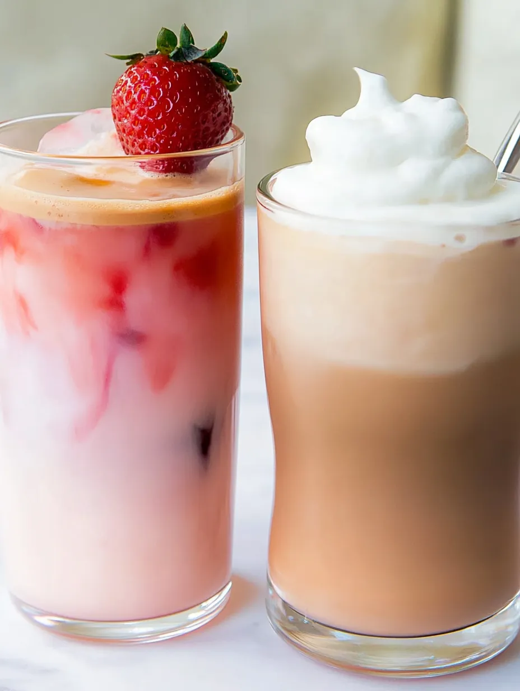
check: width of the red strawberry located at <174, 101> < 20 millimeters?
nope
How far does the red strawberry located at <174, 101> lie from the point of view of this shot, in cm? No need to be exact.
40
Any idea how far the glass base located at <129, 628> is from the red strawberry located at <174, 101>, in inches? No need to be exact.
6
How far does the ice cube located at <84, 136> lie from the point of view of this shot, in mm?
437
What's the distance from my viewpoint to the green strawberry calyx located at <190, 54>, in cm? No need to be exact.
42
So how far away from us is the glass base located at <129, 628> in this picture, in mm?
447
